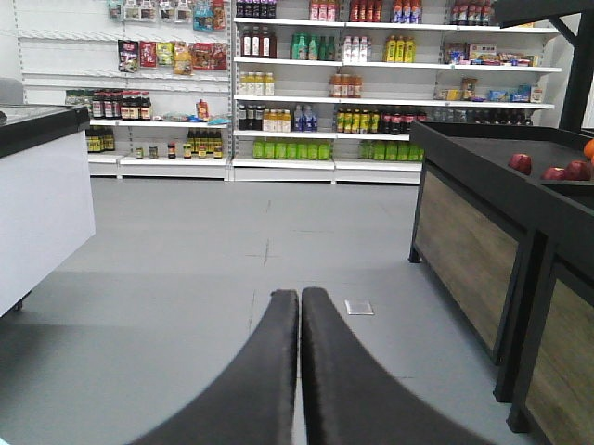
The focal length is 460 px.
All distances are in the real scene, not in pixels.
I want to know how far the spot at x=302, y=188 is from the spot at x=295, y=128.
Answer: 55.7 cm.
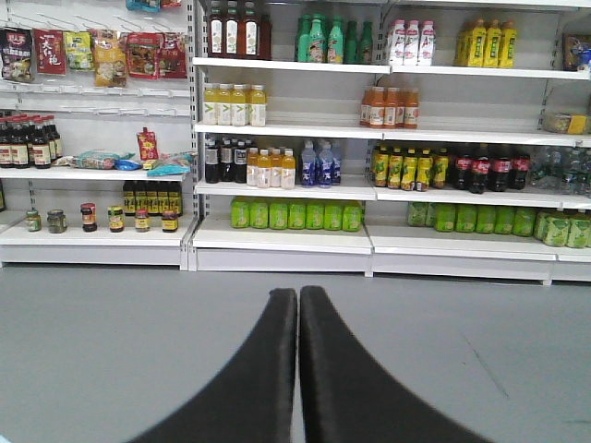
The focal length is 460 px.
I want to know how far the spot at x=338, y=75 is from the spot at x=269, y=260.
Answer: 101.3 cm.
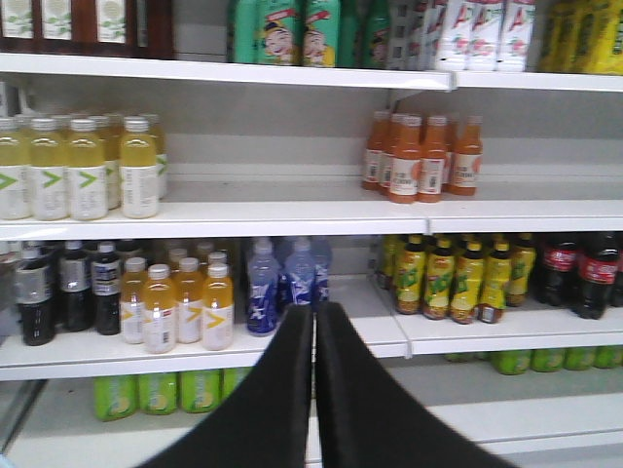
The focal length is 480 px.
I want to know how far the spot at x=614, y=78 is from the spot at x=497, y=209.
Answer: 34.8 cm.
